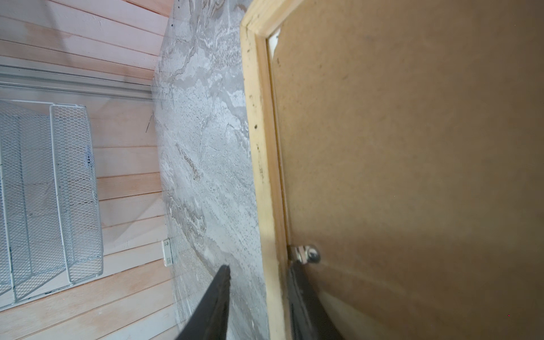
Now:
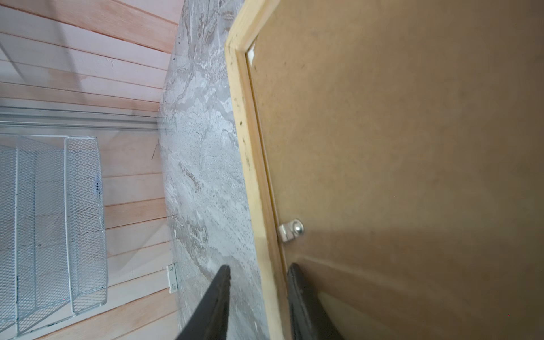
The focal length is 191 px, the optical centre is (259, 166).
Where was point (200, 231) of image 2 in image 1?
[197, 219]
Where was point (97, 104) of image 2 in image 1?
[85, 67]
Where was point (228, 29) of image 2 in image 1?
[242, 6]
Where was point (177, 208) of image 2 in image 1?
[173, 188]
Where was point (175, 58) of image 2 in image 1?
[174, 24]
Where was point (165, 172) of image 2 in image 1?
[160, 148]
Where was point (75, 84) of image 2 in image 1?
[58, 43]
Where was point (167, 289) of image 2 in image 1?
[161, 260]
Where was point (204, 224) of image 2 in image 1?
[202, 213]
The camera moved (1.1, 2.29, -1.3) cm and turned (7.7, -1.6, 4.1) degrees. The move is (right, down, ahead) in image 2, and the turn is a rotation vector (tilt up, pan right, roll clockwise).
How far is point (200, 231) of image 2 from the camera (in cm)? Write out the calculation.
In image 1: (197, 219)
Lens distortion: small
With the camera's turn undone = (197, 219) rotated by (-7.7, 1.6, -4.1) degrees = (205, 252)
Shift in y = 252 − 231 = 21 px
Pixels from centre = 252 − 166 = 86 px
Depth = (focal length × move down − pixels from centre × move ahead) / shift = (191 × 2.29 − 86 × (-1.3)) / 21 = (437.39 − (-111.8)) / 21 = 549.19 / 21 = 26.2 cm
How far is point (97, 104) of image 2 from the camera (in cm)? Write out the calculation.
In image 1: (85, 67)
Lens distortion: small, but non-square pixels can throw off triangulation
Estimated depth ≈ 47.0 cm
